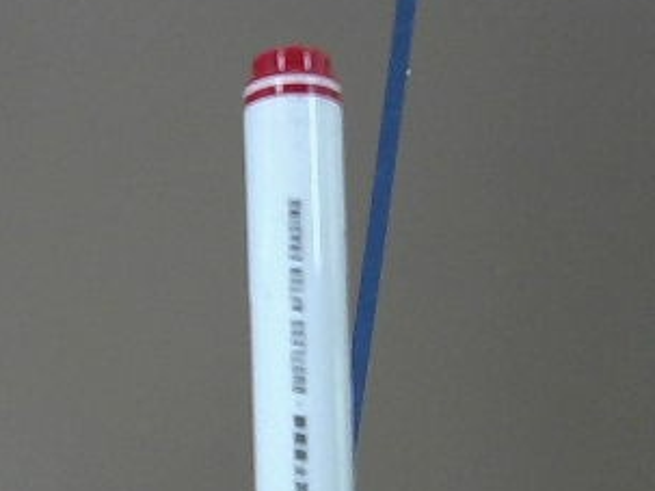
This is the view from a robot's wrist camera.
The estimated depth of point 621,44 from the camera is 53.7 centimetres.
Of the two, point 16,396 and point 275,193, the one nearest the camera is point 275,193.
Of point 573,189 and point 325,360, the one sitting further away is point 573,189.
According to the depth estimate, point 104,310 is 52.8 centimetres from the camera.
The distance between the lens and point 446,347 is 52.9 centimetres.
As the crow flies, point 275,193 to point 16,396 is 41.4 centimetres.
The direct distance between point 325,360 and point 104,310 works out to 39.5 centimetres.
